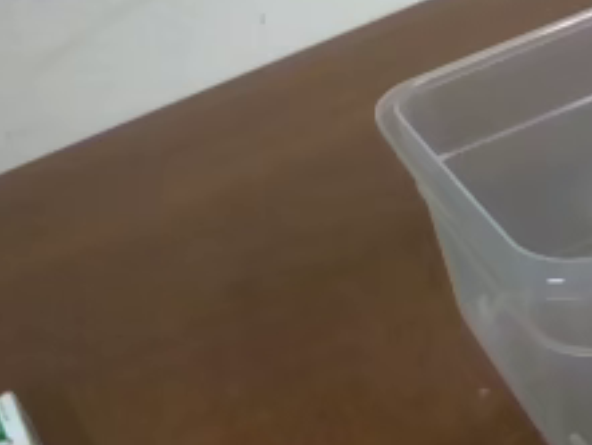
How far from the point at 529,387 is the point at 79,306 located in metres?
0.241

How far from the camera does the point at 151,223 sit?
1.628 feet

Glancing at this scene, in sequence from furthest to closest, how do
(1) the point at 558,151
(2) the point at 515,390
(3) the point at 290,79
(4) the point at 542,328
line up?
1. (3) the point at 290,79
2. (1) the point at 558,151
3. (2) the point at 515,390
4. (4) the point at 542,328

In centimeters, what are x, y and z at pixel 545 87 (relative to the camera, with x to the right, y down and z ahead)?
(9.2, -5.1, 33.5)

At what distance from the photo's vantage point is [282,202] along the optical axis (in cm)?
47.5

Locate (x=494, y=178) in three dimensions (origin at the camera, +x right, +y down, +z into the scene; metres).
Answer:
(0.076, -0.018, 0.347)

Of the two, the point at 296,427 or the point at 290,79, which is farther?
the point at 290,79

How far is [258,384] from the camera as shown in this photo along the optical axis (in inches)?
14.33

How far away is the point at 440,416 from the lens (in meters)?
0.325

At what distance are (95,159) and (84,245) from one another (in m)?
0.112

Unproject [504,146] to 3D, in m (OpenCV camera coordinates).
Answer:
(0.079, -0.030, 0.341)

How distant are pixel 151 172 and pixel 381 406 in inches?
10.42

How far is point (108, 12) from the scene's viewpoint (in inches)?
23.26

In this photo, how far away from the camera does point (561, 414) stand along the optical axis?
270mm

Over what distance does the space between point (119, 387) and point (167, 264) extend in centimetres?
8.8

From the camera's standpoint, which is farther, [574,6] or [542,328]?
[574,6]

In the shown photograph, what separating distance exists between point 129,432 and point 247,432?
5.3cm

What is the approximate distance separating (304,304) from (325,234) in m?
0.053

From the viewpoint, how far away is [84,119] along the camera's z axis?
24.45 inches

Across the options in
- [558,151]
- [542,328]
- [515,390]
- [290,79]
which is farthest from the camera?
[290,79]

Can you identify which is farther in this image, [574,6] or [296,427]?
[574,6]

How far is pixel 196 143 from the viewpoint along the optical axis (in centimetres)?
56.6

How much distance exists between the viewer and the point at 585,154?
0.355 m
